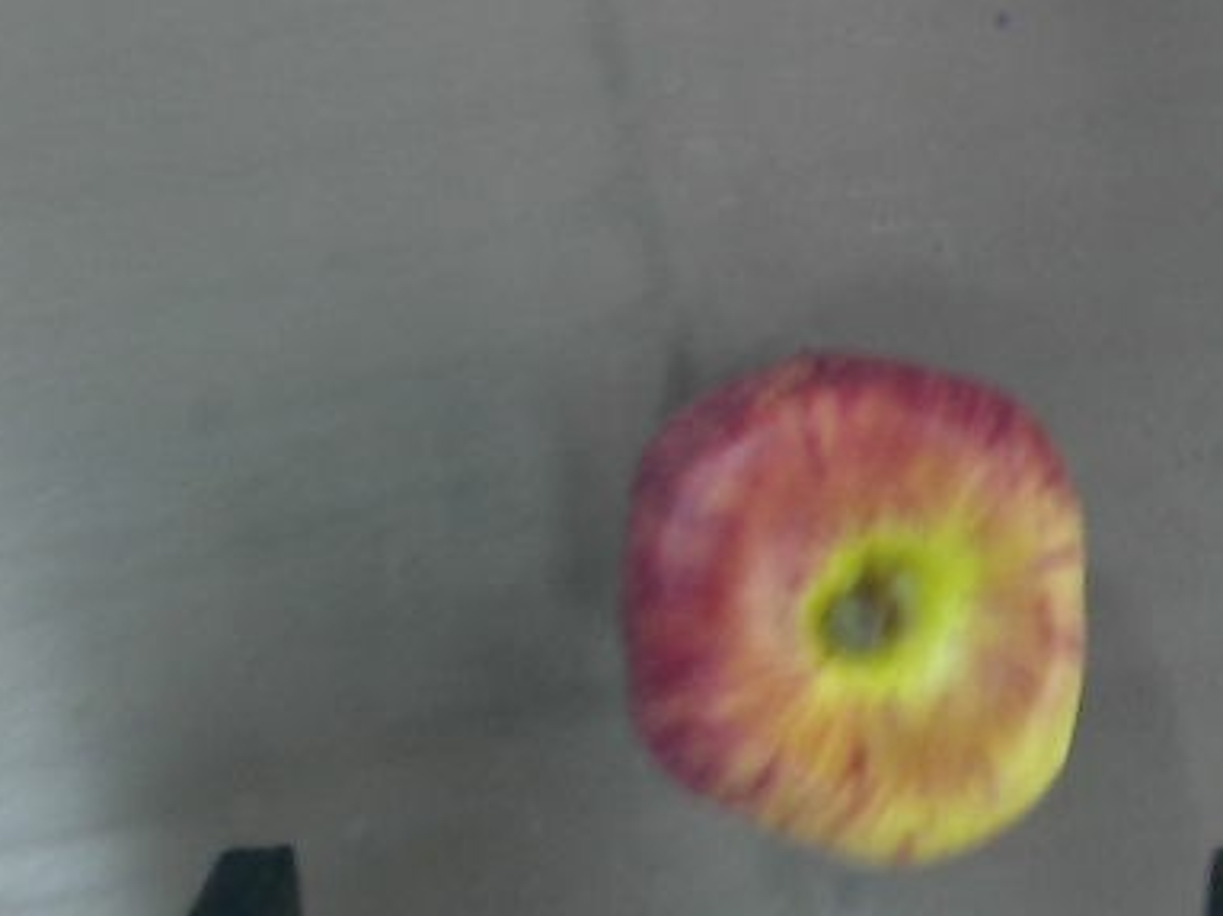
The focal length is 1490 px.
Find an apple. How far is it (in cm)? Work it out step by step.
Location: (857, 550)
Opposite edges: (854, 359), (854, 860)
Apparent size = 860 - 359 = 501 px
Physical size ≈ 6.5 cm
Depth = focal length × physical size / apparent size = 1490 × 6.5 / 501 = 19.3 cm
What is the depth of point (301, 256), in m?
0.239
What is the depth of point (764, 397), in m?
0.181
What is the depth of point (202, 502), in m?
0.242
